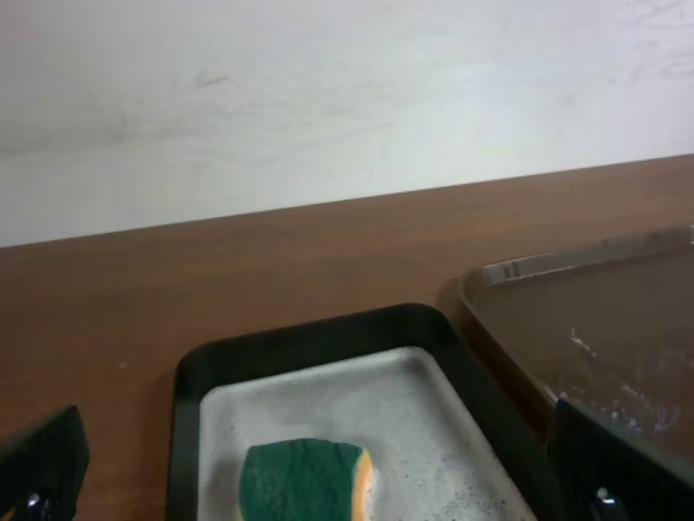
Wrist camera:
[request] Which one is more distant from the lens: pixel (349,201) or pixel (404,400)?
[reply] pixel (349,201)
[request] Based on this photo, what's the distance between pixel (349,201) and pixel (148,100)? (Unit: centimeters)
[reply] 27.6 cm
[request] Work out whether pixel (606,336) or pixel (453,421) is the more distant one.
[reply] pixel (606,336)
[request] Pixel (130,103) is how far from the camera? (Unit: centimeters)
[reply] 53.5 cm
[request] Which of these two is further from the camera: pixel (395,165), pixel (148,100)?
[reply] pixel (395,165)
